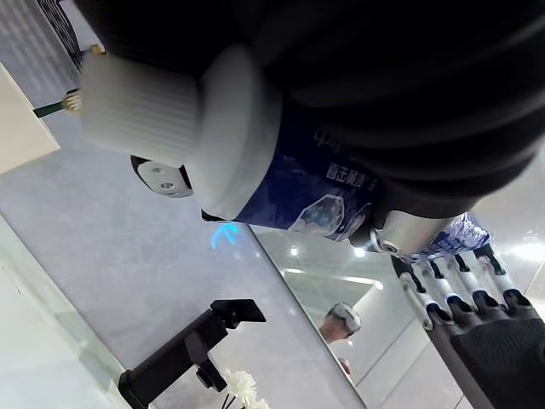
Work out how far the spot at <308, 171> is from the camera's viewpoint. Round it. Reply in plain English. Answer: 8cm or so.
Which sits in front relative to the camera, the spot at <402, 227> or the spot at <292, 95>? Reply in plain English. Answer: The spot at <292, 95>.
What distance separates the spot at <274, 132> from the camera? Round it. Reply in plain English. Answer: Depth: 7cm.
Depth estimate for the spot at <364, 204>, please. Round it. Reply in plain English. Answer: Roughly 10cm from the viewpoint.
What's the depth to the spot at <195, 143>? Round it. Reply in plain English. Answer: The camera is 7cm from the spot at <195, 143>.
